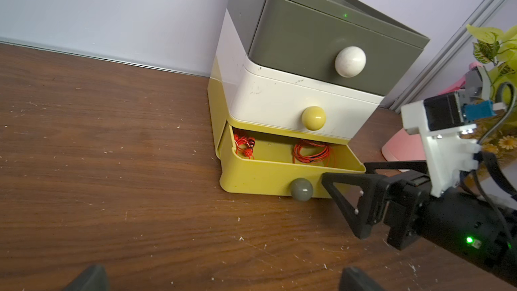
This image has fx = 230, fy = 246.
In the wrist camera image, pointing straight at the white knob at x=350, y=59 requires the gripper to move up.
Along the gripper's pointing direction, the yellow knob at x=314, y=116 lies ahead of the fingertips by twenty centimetres.
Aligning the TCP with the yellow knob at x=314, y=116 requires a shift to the right.
